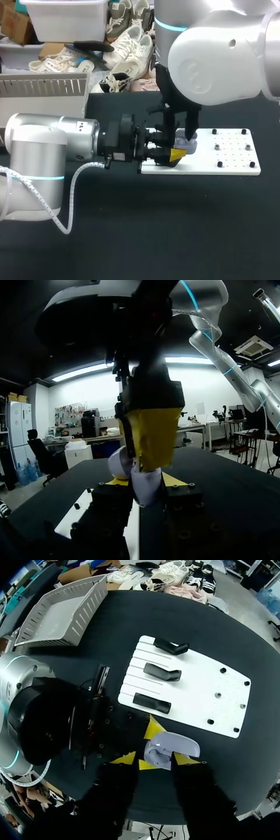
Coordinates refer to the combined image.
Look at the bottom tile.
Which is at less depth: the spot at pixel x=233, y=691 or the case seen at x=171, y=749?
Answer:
the case seen at x=171, y=749
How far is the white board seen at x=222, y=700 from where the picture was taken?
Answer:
~22.9 centimeters
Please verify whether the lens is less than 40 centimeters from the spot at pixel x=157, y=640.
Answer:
yes
